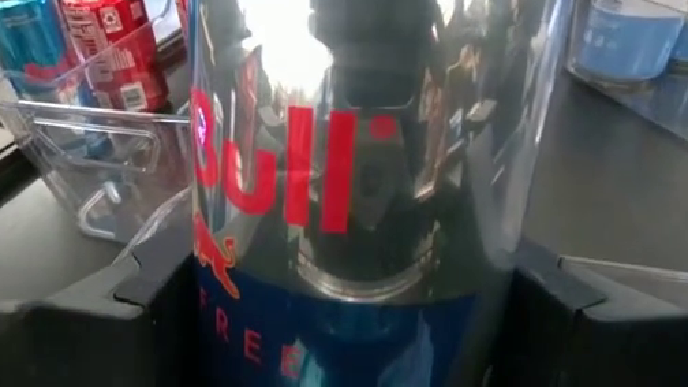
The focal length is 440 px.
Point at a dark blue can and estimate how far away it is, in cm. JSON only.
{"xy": [348, 155], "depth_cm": 5.8}
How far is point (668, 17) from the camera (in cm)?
33.0
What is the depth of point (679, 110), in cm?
33.5
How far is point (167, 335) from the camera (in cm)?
6.4
